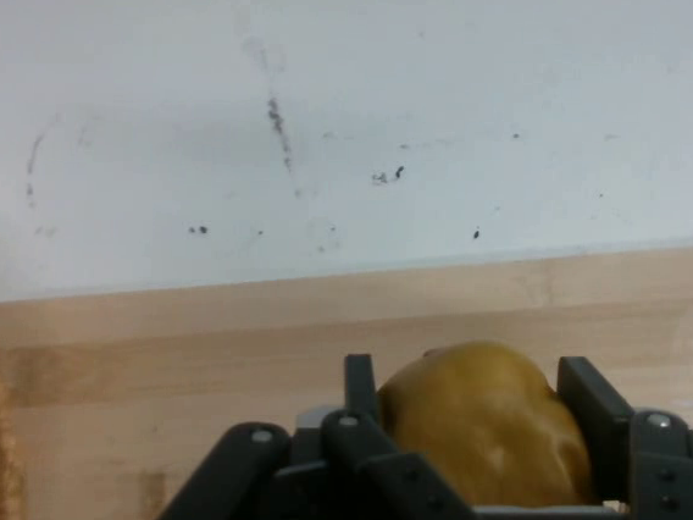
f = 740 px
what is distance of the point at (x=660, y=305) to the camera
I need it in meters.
Approx. 0.267 meters.
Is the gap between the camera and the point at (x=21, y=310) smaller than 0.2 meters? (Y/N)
N.
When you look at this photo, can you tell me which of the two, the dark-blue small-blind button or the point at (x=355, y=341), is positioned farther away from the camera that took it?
No dark-blue small-blind button visible.
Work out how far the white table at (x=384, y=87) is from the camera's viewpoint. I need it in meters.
Approx. 0.331 meters.
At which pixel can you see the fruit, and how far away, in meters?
(x=483, y=430), 0.149 meters
